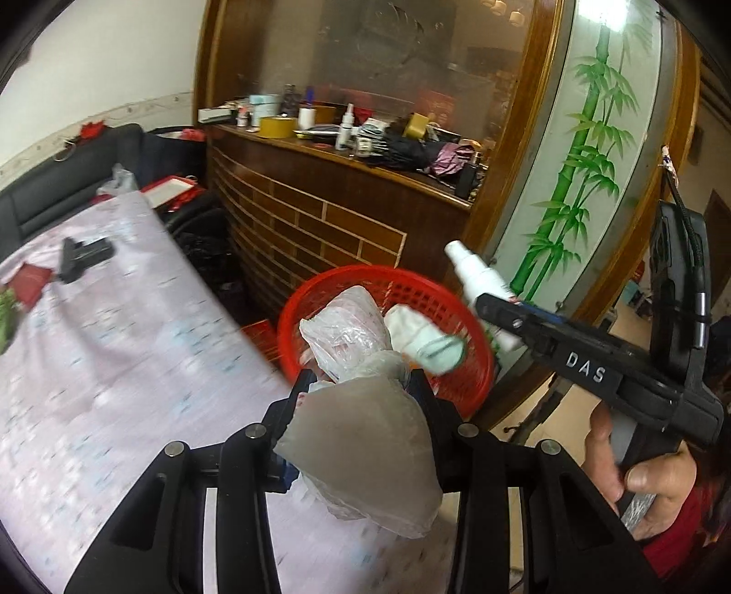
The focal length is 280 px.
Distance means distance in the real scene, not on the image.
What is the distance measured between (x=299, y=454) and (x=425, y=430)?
3.8cm

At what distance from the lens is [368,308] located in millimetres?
131

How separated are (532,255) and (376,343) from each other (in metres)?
0.56

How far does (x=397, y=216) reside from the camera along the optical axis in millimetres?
538

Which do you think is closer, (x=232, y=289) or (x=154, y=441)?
(x=154, y=441)

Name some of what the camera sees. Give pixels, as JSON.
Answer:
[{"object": "table", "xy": [114, 343]}, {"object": "clear plastic bag", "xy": [361, 430]}]

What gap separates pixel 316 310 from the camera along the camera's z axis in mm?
297

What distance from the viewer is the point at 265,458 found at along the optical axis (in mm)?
68

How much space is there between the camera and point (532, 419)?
66.1 cm

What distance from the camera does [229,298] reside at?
961 millimetres

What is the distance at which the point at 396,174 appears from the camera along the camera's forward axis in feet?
1.59

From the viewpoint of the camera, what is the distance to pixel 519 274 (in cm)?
56.8

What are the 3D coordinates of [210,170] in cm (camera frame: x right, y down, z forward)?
(-68.1, -59.3, 100.6)

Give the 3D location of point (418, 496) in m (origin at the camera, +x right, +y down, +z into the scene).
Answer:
(0.015, 0.053, 0.063)

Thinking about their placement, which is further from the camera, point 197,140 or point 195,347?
point 197,140

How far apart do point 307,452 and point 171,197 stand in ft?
3.79

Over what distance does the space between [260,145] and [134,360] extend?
669 mm

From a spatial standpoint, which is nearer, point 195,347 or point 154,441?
point 154,441
